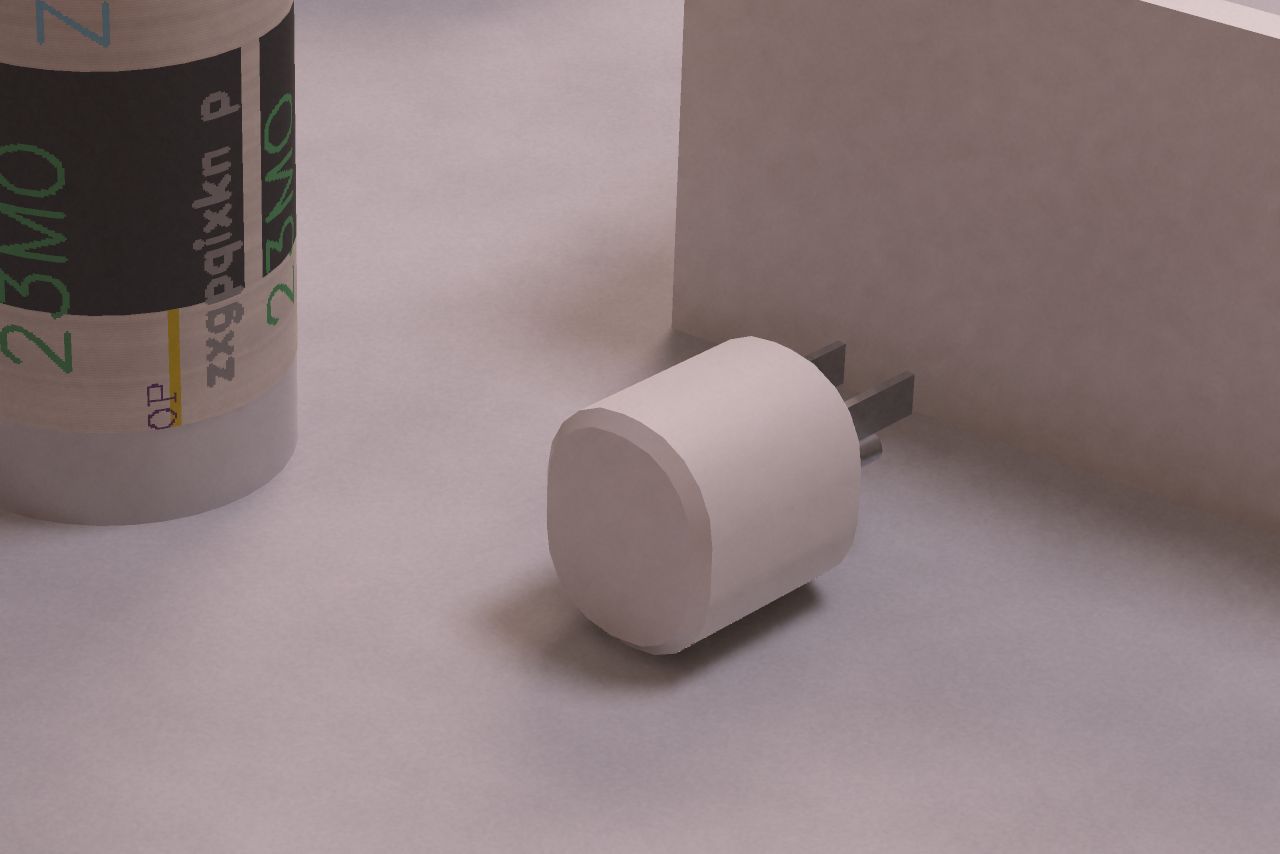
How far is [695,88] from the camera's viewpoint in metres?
0.617

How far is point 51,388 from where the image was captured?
22.38 inches

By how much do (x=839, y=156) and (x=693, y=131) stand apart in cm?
2.6

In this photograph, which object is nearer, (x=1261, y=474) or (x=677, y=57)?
(x=1261, y=474)

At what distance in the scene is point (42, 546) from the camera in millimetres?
573

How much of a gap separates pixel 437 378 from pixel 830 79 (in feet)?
0.249

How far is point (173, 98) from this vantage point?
0.550 metres

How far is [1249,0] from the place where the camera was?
755mm

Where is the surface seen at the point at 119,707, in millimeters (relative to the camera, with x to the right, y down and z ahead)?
(-68, 37, 537)

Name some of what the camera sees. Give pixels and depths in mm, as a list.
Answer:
- plug (712,488): 535 mm

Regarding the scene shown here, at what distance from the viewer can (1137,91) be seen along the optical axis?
571 mm

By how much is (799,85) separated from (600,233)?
7.1cm

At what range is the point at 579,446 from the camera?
544 millimetres

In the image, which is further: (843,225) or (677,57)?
(677,57)

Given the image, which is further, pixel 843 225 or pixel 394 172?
pixel 394 172

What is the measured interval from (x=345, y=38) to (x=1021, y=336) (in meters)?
0.183

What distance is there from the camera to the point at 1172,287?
0.580 metres

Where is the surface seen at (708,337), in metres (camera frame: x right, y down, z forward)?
(0.011, -0.014, 0.634)
